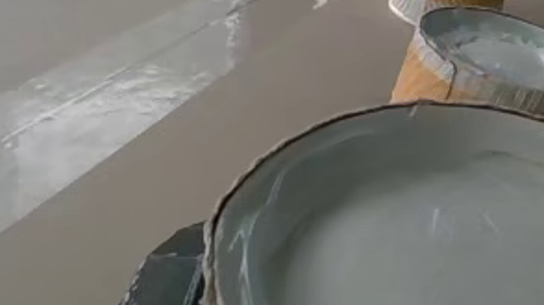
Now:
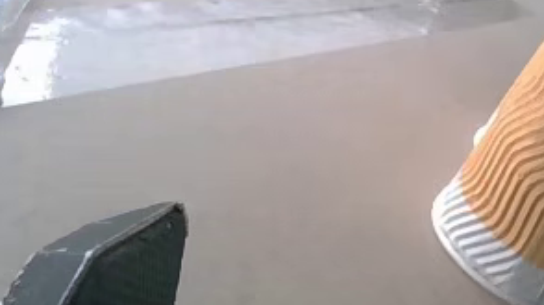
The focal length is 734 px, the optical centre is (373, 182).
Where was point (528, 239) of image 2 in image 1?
out of view
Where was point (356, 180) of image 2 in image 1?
out of view
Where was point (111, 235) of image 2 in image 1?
on the gripper
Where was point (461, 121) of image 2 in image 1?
hidden
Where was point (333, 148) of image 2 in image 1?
out of view
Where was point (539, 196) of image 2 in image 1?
out of view
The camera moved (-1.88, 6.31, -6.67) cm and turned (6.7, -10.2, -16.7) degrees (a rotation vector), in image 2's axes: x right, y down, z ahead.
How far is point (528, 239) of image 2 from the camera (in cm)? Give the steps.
Same point in image 1: out of view, so can't triangulate
Estimated depth ≈ 23.6 cm
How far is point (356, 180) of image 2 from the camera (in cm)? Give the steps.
Same point in image 1: out of view, so can't triangulate
Estimated depth ≈ 26.5 cm
